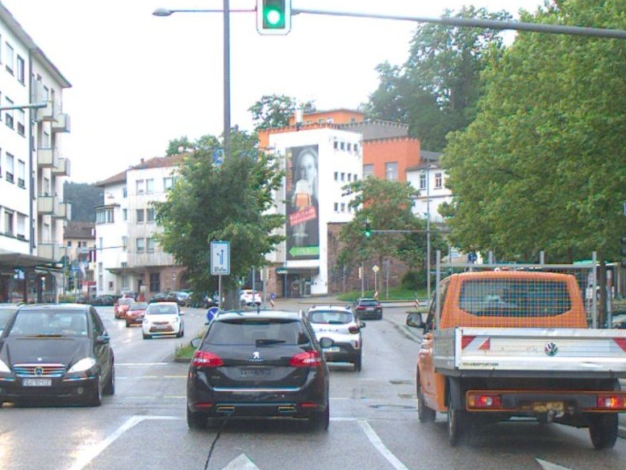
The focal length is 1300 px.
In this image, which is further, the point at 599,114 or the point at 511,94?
the point at 511,94

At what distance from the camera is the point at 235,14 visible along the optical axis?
4200 cm

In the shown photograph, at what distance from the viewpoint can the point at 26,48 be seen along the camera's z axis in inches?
3072

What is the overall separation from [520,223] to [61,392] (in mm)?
28031

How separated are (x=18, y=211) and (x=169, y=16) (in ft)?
116

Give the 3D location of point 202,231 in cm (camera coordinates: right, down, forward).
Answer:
(-314, -9, 3696)

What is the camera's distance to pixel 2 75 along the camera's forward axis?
70.4m

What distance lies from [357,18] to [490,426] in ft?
27.6

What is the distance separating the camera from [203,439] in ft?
47.7

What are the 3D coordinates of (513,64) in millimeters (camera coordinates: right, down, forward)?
(7871, -6395, 51683)

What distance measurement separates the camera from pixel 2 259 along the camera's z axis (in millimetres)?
66226

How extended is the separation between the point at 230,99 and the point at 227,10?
2.73 metres

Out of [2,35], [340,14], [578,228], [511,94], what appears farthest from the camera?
[2,35]

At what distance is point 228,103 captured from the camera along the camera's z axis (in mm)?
41908

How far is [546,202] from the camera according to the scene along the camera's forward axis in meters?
53.2

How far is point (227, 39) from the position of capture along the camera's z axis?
41950 millimetres

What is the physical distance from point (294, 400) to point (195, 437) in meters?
1.19

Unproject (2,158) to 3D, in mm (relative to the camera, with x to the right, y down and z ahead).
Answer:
(-16761, -3902, 70223)

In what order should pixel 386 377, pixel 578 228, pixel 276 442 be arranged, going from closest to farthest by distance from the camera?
pixel 276 442 → pixel 386 377 → pixel 578 228

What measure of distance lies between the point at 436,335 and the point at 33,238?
65.5 metres

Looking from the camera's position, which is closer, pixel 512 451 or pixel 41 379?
pixel 512 451

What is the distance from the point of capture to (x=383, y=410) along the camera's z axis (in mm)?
19654

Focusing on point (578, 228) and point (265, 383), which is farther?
point (578, 228)
